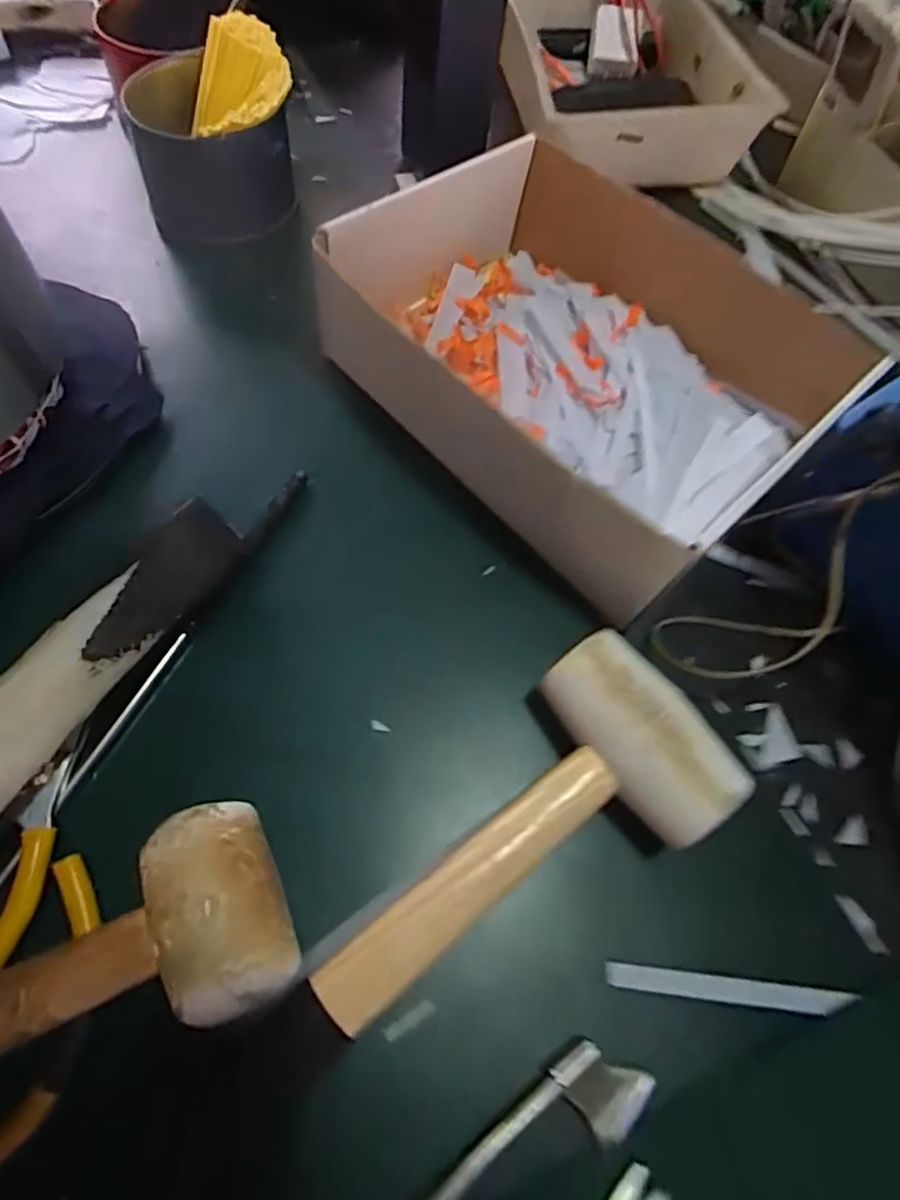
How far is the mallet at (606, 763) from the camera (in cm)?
24.3
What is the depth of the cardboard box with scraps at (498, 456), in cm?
35.4
